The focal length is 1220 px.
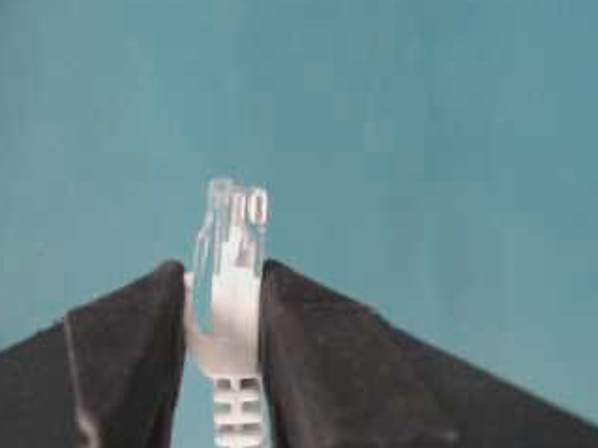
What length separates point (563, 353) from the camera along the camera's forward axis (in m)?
0.258

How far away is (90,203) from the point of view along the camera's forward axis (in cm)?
23.7

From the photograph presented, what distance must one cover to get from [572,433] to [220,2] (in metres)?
0.163

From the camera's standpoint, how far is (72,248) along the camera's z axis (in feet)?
0.778

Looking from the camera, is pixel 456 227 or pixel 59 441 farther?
pixel 456 227

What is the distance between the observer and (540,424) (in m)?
0.091

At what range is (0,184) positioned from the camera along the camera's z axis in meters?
0.233

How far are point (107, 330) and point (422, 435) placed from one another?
0.114ft

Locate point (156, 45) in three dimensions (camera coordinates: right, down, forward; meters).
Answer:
(-0.028, -0.035, 0.237)

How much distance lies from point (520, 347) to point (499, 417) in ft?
0.548

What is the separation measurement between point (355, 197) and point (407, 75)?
26 millimetres

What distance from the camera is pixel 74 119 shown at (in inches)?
9.26

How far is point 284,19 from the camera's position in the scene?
24.0 centimetres

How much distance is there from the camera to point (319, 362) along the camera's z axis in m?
0.105

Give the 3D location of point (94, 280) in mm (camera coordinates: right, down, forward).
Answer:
(-40, 11, 238)

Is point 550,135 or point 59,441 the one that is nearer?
point 59,441

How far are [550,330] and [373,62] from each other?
0.221 feet

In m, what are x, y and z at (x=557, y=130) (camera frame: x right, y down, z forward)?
(0.053, -0.019, 0.253)

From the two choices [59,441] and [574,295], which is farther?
[574,295]

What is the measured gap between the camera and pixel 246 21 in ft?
0.784
